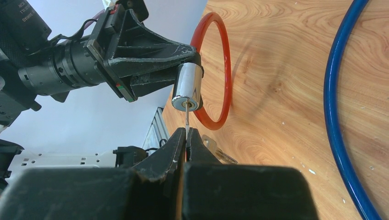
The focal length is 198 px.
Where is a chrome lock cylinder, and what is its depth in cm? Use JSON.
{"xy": [187, 87], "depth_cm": 17.0}
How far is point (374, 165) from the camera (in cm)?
17.4
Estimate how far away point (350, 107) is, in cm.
20.0
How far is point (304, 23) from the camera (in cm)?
27.3
